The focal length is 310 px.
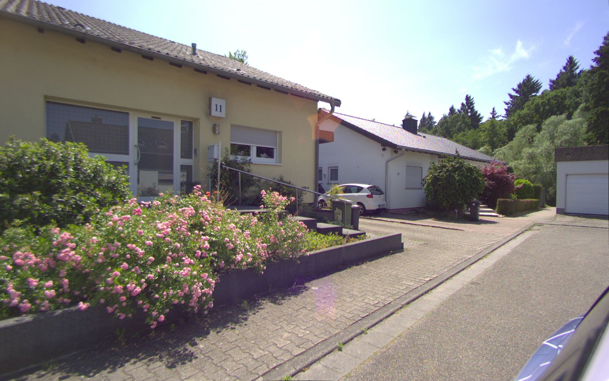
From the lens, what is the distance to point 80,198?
3746mm

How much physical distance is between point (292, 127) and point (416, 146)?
10362mm

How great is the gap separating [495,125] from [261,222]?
292 feet

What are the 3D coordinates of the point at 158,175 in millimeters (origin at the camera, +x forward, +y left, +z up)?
(7551, 3396, 274)

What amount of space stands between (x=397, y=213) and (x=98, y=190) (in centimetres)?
1538

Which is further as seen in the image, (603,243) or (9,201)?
(603,243)

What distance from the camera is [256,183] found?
825 cm

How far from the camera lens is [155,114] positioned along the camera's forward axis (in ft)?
24.4

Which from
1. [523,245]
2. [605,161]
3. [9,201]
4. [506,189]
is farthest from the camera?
[506,189]

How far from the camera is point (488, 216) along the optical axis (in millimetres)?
16701

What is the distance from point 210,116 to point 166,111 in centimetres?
106

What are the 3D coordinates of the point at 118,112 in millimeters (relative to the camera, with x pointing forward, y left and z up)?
(7016, 4048, 1599)

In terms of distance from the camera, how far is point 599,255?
24.1 feet

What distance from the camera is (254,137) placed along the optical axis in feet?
29.5

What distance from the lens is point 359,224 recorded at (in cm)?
1263

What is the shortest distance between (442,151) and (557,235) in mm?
9490

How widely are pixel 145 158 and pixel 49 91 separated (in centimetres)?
210

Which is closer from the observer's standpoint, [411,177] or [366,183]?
[366,183]

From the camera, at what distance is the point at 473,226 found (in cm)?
1243

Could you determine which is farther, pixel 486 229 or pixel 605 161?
pixel 605 161

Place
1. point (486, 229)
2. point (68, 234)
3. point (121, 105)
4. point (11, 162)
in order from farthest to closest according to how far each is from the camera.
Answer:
point (486, 229), point (121, 105), point (11, 162), point (68, 234)

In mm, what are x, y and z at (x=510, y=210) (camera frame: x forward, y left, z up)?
(17849, -11882, -1301)

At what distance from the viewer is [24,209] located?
338cm
